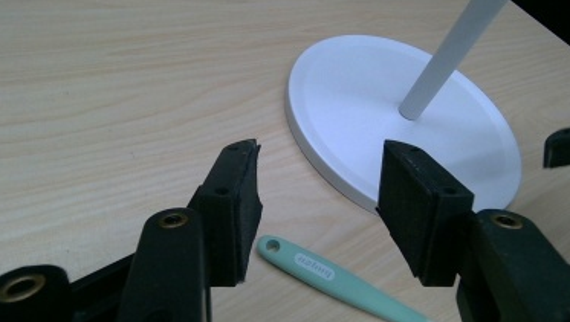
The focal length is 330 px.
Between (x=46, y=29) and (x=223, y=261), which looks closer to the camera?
(x=223, y=261)

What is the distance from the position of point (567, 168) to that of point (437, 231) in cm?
31.9

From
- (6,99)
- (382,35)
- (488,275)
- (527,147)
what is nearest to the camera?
(488,275)

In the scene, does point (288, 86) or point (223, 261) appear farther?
point (288, 86)

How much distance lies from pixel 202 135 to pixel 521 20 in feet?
1.725

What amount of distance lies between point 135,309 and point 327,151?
0.627 ft

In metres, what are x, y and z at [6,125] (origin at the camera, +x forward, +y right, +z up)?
(0.205, -0.167, 0.021)

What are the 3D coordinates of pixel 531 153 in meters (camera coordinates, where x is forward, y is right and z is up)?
(0.301, 0.232, 0.007)

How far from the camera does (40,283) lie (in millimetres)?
60

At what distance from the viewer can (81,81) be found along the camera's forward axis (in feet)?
0.780

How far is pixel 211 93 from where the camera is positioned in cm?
25.7

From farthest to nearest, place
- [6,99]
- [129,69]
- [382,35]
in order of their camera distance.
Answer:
1. [382,35]
2. [129,69]
3. [6,99]

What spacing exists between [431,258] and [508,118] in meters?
0.318

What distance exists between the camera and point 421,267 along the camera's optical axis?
8.5 centimetres

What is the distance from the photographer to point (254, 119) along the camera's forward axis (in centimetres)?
25.1

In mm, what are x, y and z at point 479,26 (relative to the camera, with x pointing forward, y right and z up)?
(211, 126, 87)

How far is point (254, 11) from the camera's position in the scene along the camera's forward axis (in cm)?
33.8

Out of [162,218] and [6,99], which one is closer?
[162,218]

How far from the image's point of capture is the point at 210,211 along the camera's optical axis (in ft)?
0.258

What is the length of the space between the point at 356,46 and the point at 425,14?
0.567 ft

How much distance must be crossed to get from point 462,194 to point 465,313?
2.7 cm

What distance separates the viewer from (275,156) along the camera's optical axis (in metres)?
0.235

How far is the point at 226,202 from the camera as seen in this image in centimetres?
7.8
